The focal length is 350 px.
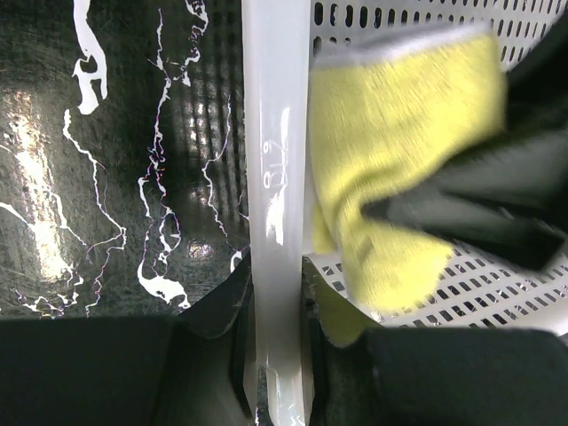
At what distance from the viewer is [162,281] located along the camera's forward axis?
20.5 cm

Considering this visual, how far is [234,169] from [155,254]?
0.217 feet

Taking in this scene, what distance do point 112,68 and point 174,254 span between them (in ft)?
0.332

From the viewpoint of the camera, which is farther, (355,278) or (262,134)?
(355,278)

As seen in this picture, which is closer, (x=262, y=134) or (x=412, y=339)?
(x=412, y=339)

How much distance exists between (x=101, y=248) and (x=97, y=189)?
33 mm

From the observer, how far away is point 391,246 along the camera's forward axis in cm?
16.2

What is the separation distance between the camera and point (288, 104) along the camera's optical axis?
0.278 feet

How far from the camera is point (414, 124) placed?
0.127m

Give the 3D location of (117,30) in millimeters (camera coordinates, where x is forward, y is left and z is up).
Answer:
(150, 74, 81)

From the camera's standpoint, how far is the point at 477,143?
13.1 centimetres

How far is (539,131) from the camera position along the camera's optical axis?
0.118 metres

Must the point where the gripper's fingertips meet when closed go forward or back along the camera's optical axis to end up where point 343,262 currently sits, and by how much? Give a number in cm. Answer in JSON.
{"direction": "forward", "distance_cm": 2.1}

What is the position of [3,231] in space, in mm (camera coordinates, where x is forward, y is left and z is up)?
(160, 132, -7)

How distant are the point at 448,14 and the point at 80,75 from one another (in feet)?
0.698

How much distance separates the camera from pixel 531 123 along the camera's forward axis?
12.2cm

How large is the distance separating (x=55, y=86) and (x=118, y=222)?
0.226 ft

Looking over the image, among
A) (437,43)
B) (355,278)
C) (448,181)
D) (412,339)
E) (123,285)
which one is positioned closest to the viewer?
(412,339)

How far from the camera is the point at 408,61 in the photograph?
0.118 metres

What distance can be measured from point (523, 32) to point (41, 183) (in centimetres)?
31.6

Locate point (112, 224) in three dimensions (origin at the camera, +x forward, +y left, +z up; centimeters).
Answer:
(18.0, 9.1, -0.4)

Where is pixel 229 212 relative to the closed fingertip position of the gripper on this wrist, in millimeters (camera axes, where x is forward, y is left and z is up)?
(57, 31, 22)

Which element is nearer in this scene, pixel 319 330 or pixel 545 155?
pixel 319 330

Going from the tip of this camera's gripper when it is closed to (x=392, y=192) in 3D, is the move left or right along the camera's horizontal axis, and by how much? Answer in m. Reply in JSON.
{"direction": "right", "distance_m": 0.048}

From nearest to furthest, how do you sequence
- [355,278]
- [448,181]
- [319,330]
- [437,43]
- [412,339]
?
[412,339] → [319,330] → [437,43] → [448,181] → [355,278]

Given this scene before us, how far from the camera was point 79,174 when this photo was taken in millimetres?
165

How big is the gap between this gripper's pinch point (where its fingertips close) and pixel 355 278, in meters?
0.041
